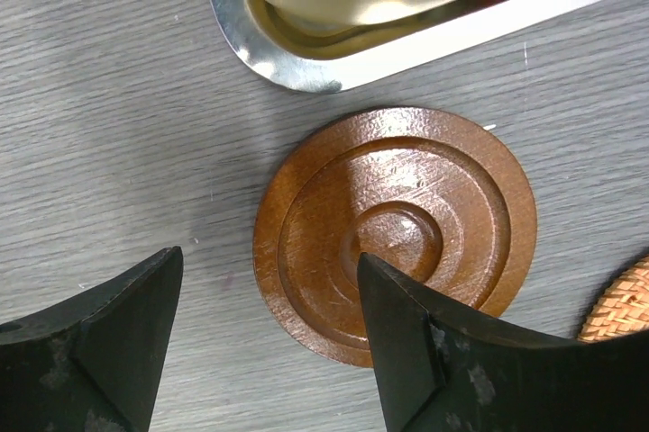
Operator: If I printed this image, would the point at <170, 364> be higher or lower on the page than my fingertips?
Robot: lower
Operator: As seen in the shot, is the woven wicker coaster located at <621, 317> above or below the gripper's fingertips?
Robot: below
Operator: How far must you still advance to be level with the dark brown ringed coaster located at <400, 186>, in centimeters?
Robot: 2.0 cm
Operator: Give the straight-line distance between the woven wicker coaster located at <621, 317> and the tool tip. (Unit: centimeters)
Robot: 15.5 cm
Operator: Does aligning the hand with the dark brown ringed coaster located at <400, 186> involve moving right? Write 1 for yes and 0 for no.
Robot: 1
